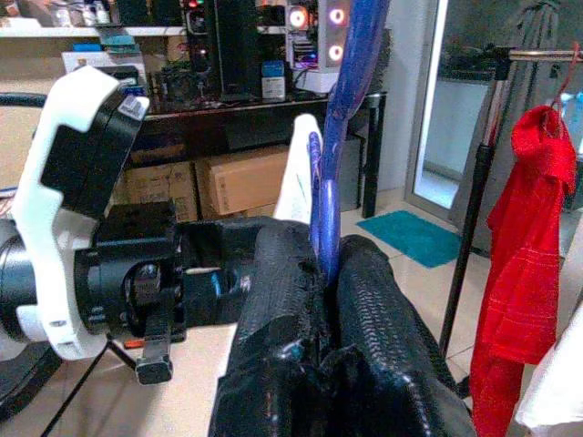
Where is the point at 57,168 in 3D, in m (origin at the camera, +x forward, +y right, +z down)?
(0.122, -0.077, -0.015)

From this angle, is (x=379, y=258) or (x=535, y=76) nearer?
(x=379, y=258)

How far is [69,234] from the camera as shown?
13.7 cm

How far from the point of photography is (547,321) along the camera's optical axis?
0.55 m

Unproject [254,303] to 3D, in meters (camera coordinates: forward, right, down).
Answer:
(0.066, -0.007, 0.016)

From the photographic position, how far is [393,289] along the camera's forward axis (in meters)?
0.07

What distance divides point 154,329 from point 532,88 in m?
1.26

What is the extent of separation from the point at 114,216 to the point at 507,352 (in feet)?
2.16

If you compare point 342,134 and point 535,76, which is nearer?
point 342,134

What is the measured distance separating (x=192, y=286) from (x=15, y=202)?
7.3cm

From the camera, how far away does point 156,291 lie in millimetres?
152

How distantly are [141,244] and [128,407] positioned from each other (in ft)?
3.23

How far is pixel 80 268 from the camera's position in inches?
5.61

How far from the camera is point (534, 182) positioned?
58.5cm

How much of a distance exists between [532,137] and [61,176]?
2.437ft

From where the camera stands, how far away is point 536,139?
2.109 feet

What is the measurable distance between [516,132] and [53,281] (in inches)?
30.20

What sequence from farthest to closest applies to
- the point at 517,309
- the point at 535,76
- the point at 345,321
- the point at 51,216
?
the point at 535,76 → the point at 517,309 → the point at 51,216 → the point at 345,321

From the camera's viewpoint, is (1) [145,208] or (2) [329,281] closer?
(2) [329,281]

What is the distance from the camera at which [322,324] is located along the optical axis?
2.55 inches

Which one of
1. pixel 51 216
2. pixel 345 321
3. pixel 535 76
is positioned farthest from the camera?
pixel 535 76

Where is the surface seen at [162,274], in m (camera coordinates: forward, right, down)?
(0.154, -0.054, 0.025)

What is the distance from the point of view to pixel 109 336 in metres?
0.16
